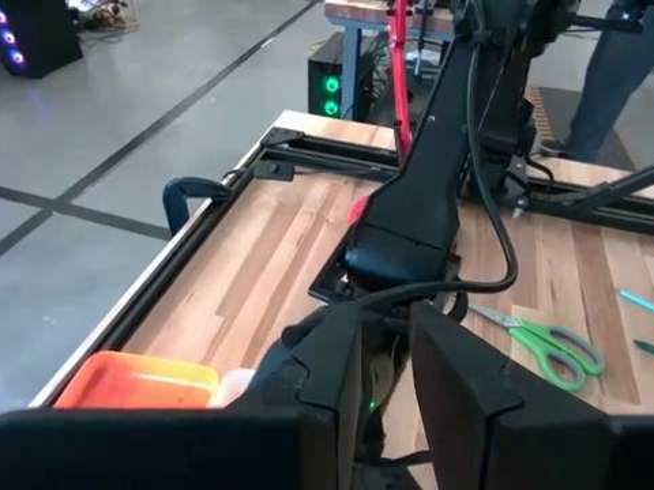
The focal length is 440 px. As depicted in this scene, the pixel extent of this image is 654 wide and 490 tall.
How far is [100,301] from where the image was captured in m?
1.585

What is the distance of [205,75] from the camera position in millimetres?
3129

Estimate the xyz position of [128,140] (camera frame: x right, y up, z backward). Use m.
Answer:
(-1.070, 0.564, -2.441)

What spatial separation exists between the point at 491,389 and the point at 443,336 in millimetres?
21

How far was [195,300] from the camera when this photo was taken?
0.537 meters

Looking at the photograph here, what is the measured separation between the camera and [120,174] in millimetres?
2187

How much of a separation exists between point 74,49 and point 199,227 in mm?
3353

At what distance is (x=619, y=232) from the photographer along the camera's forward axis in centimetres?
65.3

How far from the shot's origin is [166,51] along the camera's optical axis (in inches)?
135.83

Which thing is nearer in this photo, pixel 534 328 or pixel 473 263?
pixel 534 328

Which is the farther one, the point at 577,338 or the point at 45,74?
the point at 45,74

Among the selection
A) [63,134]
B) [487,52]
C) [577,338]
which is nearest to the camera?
[487,52]

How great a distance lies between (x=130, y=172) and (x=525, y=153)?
202.7cm

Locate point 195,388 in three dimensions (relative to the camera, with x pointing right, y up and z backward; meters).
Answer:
(-0.132, -0.145, -0.450)

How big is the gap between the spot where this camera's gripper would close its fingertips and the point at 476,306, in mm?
463

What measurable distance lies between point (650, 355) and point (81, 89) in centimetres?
330.7

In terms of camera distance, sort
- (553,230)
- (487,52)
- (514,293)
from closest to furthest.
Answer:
1. (487,52)
2. (514,293)
3. (553,230)

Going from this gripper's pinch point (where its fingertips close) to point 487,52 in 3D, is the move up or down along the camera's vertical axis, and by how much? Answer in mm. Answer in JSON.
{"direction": "up", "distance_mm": 157}

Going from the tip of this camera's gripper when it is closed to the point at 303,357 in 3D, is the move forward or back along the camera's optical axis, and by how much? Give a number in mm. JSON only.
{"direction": "back", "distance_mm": 33}

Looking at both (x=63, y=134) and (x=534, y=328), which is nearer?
(x=534, y=328)

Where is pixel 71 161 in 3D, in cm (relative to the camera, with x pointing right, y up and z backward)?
(-127.9, 42.0, -227.2)

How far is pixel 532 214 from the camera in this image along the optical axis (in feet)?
2.236

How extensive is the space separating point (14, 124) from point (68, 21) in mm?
1053

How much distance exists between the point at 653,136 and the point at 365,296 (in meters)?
3.138

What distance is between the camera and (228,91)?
2.931 m

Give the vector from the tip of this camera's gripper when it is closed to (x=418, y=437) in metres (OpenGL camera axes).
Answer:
(0.073, -0.165, -0.308)

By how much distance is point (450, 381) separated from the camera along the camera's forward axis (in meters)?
0.072
